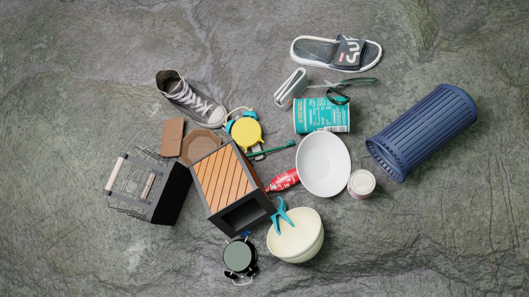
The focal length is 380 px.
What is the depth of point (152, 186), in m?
0.935
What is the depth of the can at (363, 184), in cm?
97.3
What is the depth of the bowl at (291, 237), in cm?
95.3
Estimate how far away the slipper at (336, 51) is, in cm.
109.7
